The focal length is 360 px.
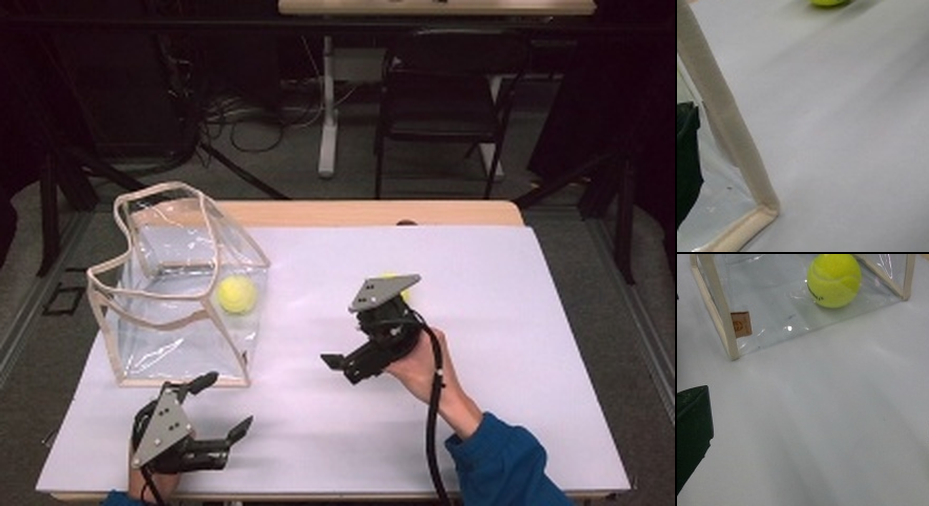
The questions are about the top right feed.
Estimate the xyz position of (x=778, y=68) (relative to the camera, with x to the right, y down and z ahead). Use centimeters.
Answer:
(-1.9, -4.6, 29.1)

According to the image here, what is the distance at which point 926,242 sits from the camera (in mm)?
151

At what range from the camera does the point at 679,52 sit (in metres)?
0.12

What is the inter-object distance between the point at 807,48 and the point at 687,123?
223 millimetres

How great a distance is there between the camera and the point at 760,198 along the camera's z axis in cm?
17.2

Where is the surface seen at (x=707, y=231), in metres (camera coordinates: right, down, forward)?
(-0.046, 0.051, 0.176)

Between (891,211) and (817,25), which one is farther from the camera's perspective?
(817,25)

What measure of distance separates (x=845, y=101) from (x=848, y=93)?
10mm

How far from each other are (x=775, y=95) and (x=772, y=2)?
200mm

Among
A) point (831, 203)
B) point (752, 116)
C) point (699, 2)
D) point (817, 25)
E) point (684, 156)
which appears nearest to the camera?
point (684, 156)

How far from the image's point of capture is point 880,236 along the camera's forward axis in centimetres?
15.7

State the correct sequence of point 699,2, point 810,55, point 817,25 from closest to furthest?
point 810,55 < point 817,25 < point 699,2

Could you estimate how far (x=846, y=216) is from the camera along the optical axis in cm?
16.9

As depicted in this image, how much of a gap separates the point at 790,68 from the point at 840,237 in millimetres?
161

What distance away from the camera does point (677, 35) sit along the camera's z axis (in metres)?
0.12

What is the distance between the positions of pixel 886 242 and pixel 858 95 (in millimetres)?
114

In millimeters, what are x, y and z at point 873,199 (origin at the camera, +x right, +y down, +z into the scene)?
(34, 36, 173)

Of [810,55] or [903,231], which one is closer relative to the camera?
[903,231]

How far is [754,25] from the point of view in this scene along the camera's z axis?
37.3 cm

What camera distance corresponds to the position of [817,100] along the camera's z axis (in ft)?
0.81

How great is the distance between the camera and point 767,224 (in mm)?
172

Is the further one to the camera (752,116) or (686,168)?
(752,116)

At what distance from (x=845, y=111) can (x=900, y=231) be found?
0.306ft
